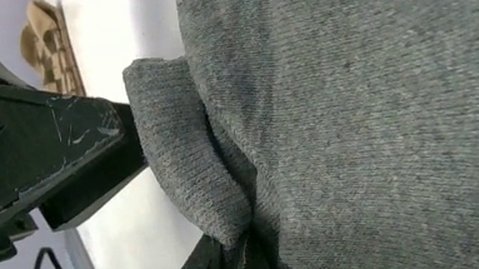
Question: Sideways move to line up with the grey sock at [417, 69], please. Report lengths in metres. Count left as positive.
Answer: -0.033

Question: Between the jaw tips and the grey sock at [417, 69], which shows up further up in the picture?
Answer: the grey sock at [417, 69]

